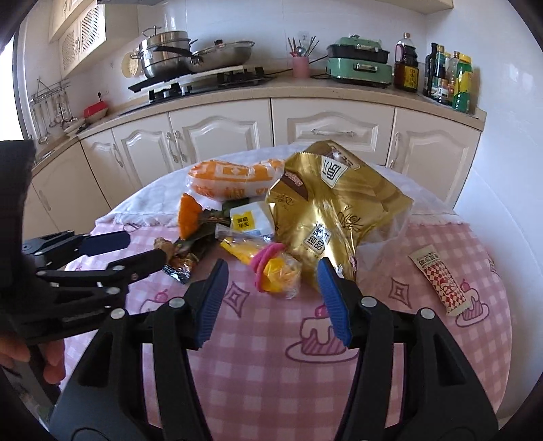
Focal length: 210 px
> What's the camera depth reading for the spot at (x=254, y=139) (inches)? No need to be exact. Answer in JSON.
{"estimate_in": 27}
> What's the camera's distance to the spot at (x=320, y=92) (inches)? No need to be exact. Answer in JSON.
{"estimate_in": 22}
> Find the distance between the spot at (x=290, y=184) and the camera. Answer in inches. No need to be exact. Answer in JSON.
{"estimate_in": 7}
